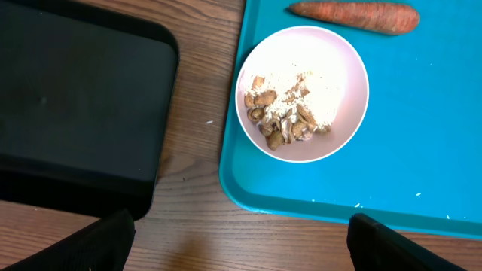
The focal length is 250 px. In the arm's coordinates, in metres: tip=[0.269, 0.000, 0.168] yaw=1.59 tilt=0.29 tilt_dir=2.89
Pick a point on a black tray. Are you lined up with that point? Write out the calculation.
Black tray: pixel (87, 83)
Going straight down, the gripper lands at: (228, 141)
Gap right in the picture ≈ -0.141 m
Gap up in the picture ≈ 0.058 m
Picture right, in the arm's axes = (cos(yaw), sin(yaw)) = (cos(1.59), sin(1.59)) = (-0.019, 1.000)
Picture up, in the arm's axes = (-sin(yaw), cos(yaw)) = (-1.000, -0.019)
Move = gap right × picture right + gap up × picture up = -0.141 × (-0.019, 1.000) + 0.058 × (-1.000, -0.019) = (-0.055, -0.142) m
Target = tip + move = (0.269, 0.000) + (-0.055, -0.142) = (0.214, -0.142) m
Distance to move = √((-0.055)² + (-0.142)²) = 0.152 m
Lined up (within 0.02 m)? 0.152 ≥ 0.02, so no
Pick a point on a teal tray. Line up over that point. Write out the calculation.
Teal tray: pixel (410, 153)
Going straight down, the gripper lands at: (228, 141)
Gap right in the picture ≈ 0.214 m
Gap up in the picture ≈ -0.018 m
Picture right, in the arm's axes = (cos(yaw), sin(yaw)) = (cos(1.59), sin(1.59)) = (-0.019, 1.000)
Picture up, in the arm's axes = (-sin(yaw), cos(yaw)) = (-1.000, -0.019)
Move = gap right × picture right + gap up × picture up = 0.214 × (-0.019, 1.000) + (-0.018) × (-1.000, -0.019) = (0.014, 0.214) m
Target = tip + move = (0.269, 0.000) + (0.014, 0.214) = (0.283, 0.214) m
Distance to move = √(0.014² + 0.214²) = 0.214 m
Already lined up (within 0.02 m)? 0.214 ≥ 0.02, so no
